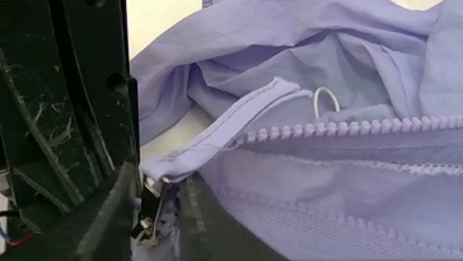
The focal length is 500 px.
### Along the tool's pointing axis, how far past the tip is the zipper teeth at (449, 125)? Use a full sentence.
For the fingertips to be even with the zipper teeth at (449, 125), the arm must advance 4.3 centimetres.

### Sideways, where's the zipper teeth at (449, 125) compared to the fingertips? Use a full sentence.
Taken left-right from the claw, the zipper teeth at (449, 125) is located 11.5 centimetres to the right.

